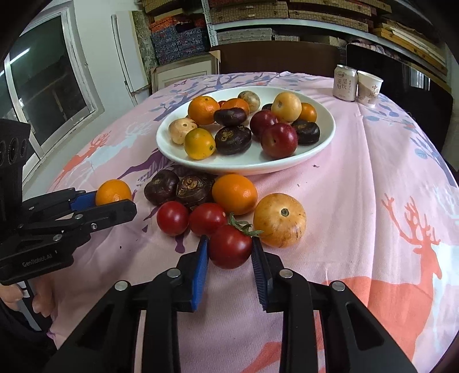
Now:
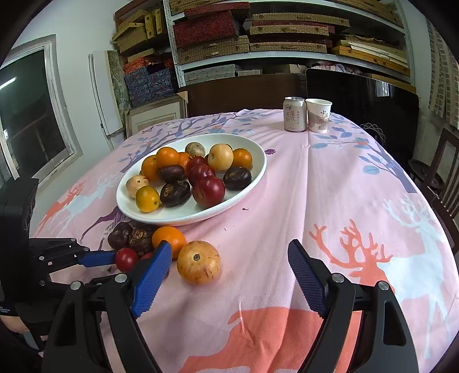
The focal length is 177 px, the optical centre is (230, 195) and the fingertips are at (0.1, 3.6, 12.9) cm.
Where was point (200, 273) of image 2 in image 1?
[290, 232]
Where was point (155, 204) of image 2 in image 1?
[211, 150]
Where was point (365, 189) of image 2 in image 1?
[419, 170]
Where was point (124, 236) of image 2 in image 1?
[169, 186]
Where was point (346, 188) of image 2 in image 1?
[405, 165]
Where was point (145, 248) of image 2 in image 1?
[200, 201]
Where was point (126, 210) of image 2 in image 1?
[171, 155]
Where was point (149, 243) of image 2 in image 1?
[207, 194]
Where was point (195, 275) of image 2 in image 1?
[285, 234]
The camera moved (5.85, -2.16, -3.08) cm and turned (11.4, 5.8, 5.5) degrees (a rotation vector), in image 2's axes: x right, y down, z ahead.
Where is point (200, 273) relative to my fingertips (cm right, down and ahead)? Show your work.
Match in image 1: (290, 232)
Lens distortion: small
Corrected for the turn = (290, 232) rotated by (-11.4, -5.8, -5.5) degrees = (279, 264)
Disparity in x = 279 - 200 = 79 px
Pixels from centre = 279 - 230 = 49 px
Depth = (focal length × move right - pixels from centre × move ahead) / disparity = (177 × 5.85 - 49 × (-3.08)) / 79 = (1035.45 - (-150.92)) / 79 = 1186.37 / 79 = 15.0 cm
Right of the camera ≈ -2.8 cm
Down from the camera ≈ 7.2 cm
Offset = (right, down, depth) - fingertips = (-2.8, 7.2, 15.0) - (0.1, 3.6, 12.9) = (-2.9, 3.6, 2.1) cm
Would the fingertips close on that exact spot? no
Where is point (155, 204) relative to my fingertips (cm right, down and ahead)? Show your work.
Match in image 1: (211, 150)
Lens distortion: too large to triangulate
Depth ≈ 23.0 cm
Right of the camera ≈ -10.4 cm
Down from the camera ≈ 1.3 cm
Offset = (right, down, depth) - fingertips = (-10.4, 1.3, 23.0) - (0.1, 3.6, 12.9) = (-10.5, -2.3, 10.1) cm
Would the fingertips close on that exact spot? no
